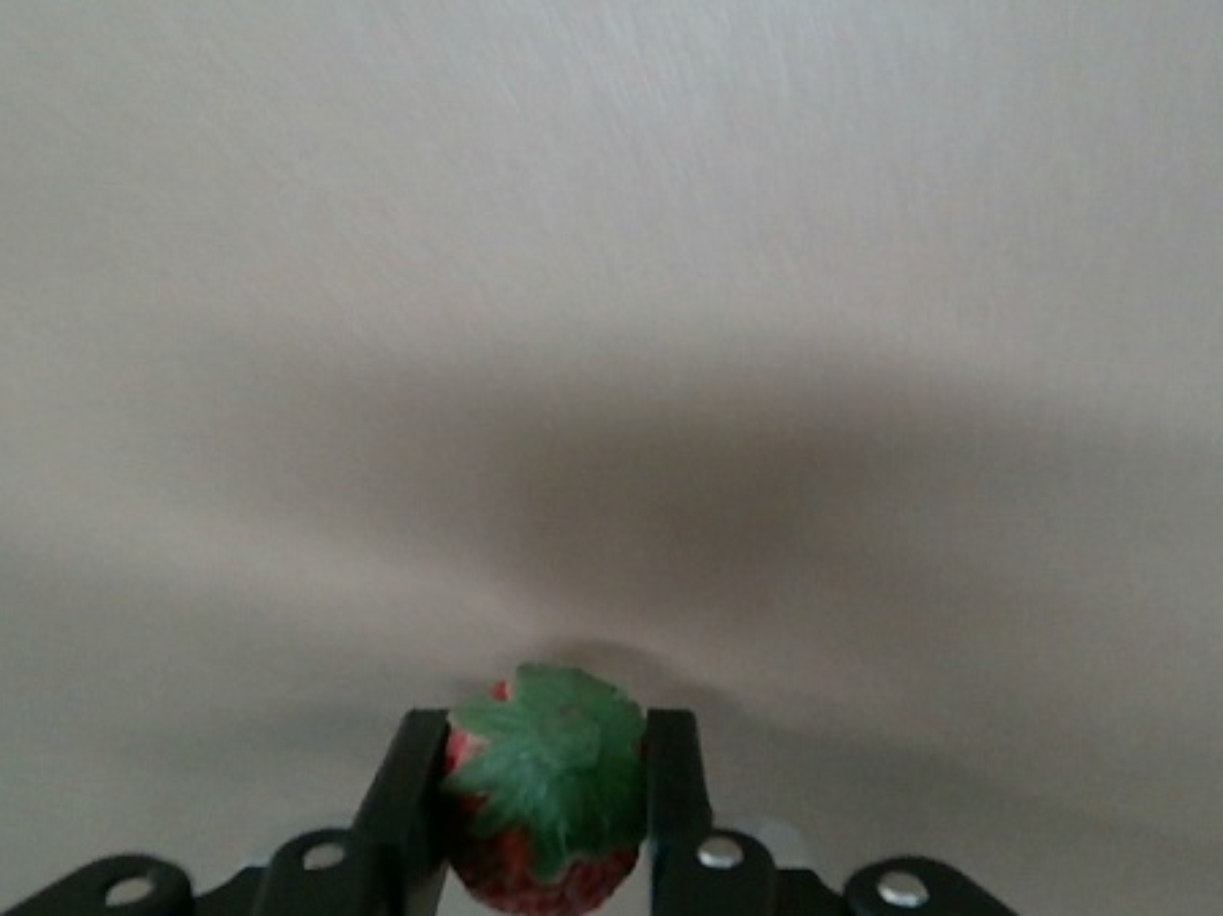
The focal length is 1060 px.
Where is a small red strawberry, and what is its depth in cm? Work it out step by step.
Position in the image: (544, 765)
Opposite edges: (447, 793), (645, 793)
Apparent size = 645 − 447 = 198 px
True size ≈ 2.6 cm
Distance = focal length × true size ÷ apparent size = 1060 × 2.6 ÷ 198 = 13.9 cm
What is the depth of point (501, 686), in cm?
15.6
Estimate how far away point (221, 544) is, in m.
0.178
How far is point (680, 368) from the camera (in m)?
0.167
